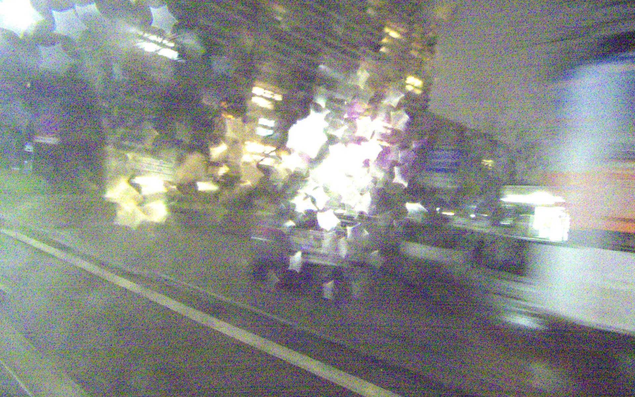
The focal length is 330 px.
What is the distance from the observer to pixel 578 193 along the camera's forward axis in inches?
184

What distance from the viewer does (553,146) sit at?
5.00 meters

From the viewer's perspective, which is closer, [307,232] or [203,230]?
[307,232]

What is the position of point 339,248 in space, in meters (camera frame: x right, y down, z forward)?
(0.36, 0.70, 5.78)

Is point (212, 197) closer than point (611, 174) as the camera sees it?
No

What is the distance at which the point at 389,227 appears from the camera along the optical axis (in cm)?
1171

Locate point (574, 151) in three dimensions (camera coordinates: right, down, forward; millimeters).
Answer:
(3748, -788, 4791)

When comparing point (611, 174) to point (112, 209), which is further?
point (112, 209)

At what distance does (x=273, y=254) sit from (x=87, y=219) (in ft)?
26.4

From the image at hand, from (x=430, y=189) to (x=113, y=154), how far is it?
12.6m

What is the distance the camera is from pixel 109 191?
13.4m

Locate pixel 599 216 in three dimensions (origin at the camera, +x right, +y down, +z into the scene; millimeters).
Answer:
(3822, 115, 4454)

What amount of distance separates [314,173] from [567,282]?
24848 mm

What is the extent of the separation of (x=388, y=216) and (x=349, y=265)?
7.42 m

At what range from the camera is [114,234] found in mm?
8785

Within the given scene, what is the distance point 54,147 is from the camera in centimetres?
982

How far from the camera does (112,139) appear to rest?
43.9 feet

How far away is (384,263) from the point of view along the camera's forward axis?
30.0ft

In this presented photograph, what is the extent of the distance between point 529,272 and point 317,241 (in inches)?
365

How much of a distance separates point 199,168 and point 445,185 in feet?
98.6

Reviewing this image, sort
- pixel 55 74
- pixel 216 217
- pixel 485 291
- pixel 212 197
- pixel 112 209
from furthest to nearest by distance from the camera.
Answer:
pixel 212 197, pixel 216 217, pixel 112 209, pixel 55 74, pixel 485 291

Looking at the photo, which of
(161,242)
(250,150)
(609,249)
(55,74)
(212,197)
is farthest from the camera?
(250,150)

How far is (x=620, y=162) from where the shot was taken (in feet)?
14.2
